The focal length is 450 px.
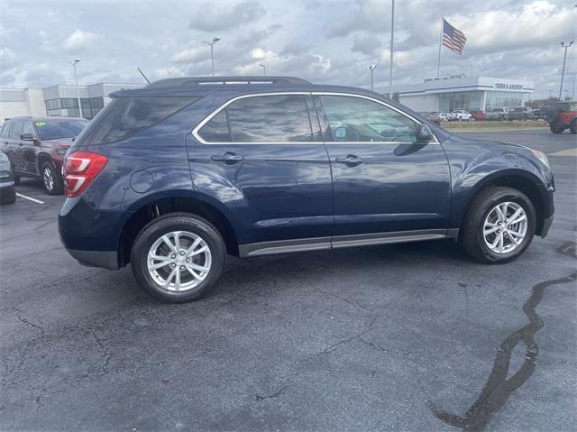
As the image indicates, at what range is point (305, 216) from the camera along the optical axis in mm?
3961

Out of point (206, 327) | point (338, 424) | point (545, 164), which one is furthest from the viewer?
point (545, 164)

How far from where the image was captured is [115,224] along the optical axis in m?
3.60

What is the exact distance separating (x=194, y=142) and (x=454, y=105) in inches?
3134

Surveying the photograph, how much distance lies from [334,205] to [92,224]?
2036mm

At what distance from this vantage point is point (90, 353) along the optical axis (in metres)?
3.07

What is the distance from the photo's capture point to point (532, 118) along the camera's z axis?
4559cm

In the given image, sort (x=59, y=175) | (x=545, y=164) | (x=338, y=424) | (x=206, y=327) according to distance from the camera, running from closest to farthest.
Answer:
(x=338, y=424) < (x=206, y=327) < (x=545, y=164) < (x=59, y=175)

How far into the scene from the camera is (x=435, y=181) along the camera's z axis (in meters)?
4.23

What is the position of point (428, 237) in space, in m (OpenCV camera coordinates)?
(1.38, 0.21, 4.39)

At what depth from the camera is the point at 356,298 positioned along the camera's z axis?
12.7 feet

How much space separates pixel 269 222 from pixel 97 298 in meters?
1.68

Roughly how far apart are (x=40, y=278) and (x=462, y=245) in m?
4.33

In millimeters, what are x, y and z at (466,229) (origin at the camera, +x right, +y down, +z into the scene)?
(1780, 135, 4469)

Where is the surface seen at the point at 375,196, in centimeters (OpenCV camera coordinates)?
(80, -18, 409)

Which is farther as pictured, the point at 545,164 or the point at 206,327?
the point at 545,164

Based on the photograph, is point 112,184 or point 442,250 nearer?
point 112,184

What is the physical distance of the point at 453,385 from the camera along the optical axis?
262cm

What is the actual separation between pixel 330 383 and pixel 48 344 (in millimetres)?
2039

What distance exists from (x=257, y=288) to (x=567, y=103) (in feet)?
83.6

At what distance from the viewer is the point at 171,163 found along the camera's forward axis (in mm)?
3625

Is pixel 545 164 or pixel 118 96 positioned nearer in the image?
pixel 118 96

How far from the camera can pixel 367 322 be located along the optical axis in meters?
3.43
